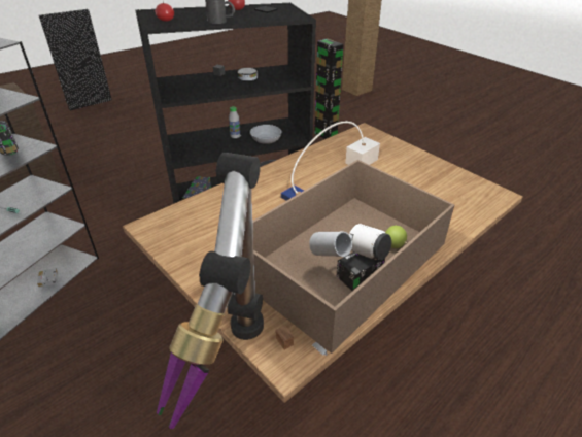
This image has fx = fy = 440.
Say the depth of the block at column 284, row 337. Report lengths in m. Leave out the unit. 1.2
What's the straight distance from pixel column 364, row 273 over to the block at column 284, row 337 in m? Leave out the unit. 0.3
I want to know how far the mug at column 327, row 243 is from the camera. Report lengths in m. Leave out the unit. 1.3
What is the depth value of the box at column 356, row 269 in m? Leave out the unit. 1.3
From the camera, how far is the jar at column 370, row 242 in m? Leave out the unit. 1.3
